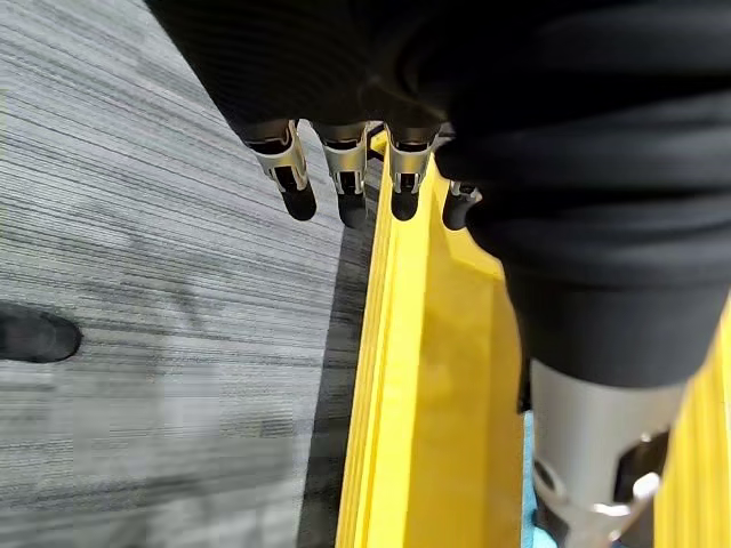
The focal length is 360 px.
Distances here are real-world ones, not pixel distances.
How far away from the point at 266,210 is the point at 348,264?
202mm

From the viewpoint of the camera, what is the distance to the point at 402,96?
0.071 meters

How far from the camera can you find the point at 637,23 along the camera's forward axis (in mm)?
39

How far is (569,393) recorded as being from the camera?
0.064 metres

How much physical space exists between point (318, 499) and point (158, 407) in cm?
32.7

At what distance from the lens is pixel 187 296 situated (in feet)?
1.799

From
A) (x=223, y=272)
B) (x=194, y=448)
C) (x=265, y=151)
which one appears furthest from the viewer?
(x=223, y=272)

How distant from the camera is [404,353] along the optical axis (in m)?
0.561

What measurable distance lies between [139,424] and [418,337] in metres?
0.417

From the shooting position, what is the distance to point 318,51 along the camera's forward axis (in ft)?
0.212

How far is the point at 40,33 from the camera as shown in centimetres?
46.9

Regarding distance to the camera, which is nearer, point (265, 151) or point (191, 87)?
point (265, 151)

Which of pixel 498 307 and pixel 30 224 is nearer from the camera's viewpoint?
pixel 30 224

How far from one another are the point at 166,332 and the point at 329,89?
1.782ft

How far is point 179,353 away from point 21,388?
17.2 cm

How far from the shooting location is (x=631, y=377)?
58 millimetres

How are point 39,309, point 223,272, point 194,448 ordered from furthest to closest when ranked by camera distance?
point 223,272 > point 194,448 > point 39,309

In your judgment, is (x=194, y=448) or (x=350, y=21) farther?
(x=194, y=448)

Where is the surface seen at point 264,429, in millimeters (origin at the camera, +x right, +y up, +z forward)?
(-184, -226, 599)

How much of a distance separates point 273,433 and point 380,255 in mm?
352

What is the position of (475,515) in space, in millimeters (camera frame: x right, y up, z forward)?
(178, -388, 631)

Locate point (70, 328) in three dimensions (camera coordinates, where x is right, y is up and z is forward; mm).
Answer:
(-381, -42, 448)

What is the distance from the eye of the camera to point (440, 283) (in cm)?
64.0
